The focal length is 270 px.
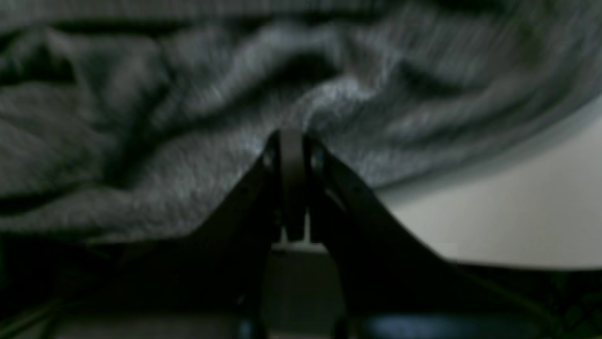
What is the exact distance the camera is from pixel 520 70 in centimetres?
12.8

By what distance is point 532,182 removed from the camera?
0.14 m

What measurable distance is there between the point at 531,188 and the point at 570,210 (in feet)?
0.08

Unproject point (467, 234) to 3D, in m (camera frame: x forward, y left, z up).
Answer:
(0.138, -0.087, -0.034)

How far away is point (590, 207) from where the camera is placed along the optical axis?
13.8 centimetres

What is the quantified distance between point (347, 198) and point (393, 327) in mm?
42

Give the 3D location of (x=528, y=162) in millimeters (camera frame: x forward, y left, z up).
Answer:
(137, -119, 4)

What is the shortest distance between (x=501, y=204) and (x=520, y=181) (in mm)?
16

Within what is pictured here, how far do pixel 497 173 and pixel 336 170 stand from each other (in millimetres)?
101

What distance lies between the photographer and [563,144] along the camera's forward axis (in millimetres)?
136

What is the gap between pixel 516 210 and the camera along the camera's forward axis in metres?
0.14

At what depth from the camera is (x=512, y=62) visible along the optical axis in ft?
0.42

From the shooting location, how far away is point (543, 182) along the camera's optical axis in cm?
13.8

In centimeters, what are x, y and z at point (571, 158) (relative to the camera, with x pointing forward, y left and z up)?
(13.8, -14.3, 0.6)

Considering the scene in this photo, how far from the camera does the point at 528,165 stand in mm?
137

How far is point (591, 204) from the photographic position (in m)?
0.14
